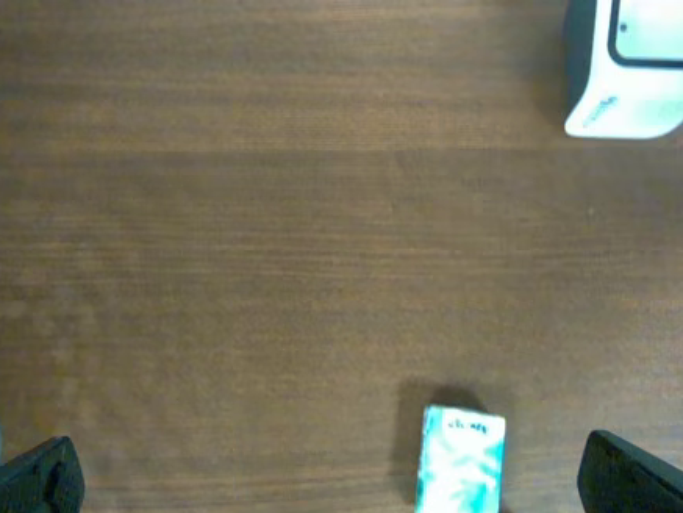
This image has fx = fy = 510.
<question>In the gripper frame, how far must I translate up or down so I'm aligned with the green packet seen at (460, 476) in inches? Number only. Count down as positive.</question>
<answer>7.6</answer>
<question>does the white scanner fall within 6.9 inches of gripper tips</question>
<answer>no</answer>
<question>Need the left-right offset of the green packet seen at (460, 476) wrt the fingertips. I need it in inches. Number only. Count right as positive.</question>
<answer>3.3</answer>
